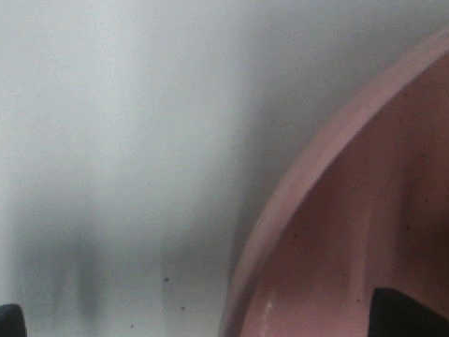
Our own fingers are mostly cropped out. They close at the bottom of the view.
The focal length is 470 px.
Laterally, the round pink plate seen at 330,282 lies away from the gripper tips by 3.9 centimetres right.
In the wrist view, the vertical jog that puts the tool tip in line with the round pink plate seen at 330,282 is 0.6 centimetres up.
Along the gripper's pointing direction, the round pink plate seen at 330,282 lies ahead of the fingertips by 1.3 centimetres.
